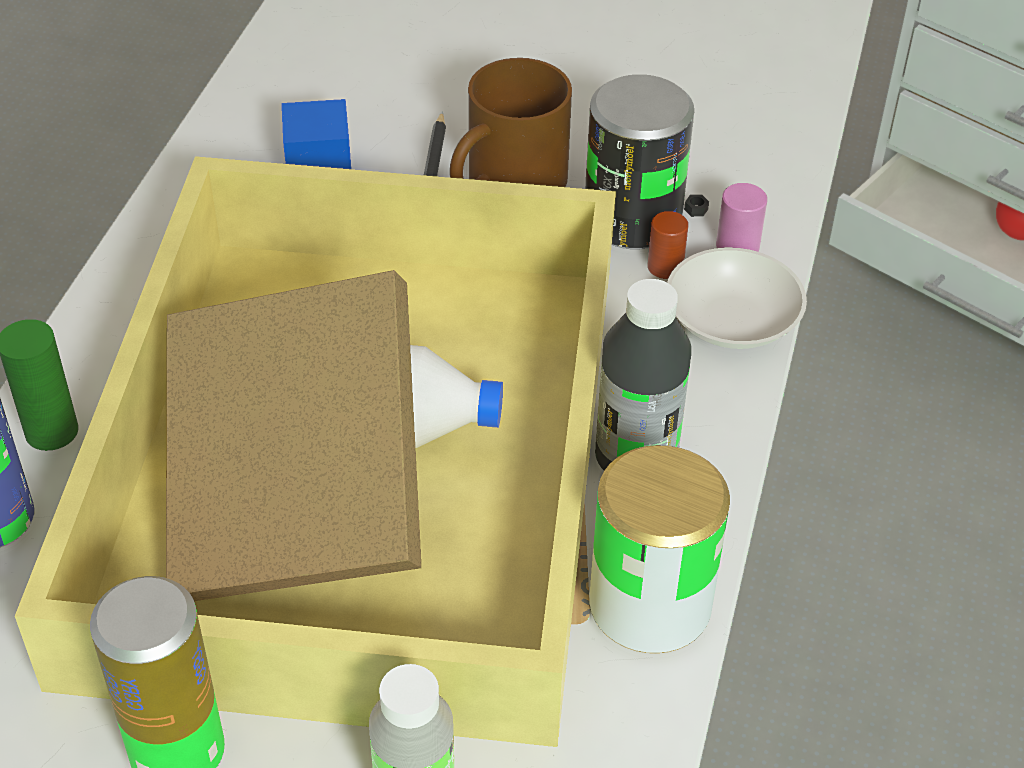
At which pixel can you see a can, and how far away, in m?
[158, 674], 0.822 m

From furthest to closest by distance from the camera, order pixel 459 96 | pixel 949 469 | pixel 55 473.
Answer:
pixel 949 469
pixel 459 96
pixel 55 473

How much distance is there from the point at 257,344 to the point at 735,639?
1.169m

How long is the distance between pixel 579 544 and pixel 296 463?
0.184 metres

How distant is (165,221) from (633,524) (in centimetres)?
50.8

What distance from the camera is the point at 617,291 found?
1.187 metres

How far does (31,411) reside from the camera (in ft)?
3.441

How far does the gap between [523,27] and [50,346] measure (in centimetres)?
56.6

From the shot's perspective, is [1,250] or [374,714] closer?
[374,714]

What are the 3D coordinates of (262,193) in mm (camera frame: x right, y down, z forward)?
(-178, -136, 1170)

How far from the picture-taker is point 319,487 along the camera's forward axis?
96.2 cm

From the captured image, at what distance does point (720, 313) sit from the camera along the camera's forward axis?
116.7 centimetres

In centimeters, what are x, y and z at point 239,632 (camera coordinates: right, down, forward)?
(-14.8, 13.5, 89.0)

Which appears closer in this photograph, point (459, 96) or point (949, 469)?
point (459, 96)

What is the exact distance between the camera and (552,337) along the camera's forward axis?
3.773 ft

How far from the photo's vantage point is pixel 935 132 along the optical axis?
2.277 meters

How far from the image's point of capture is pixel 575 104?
1339 millimetres

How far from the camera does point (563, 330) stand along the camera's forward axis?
115.5 cm
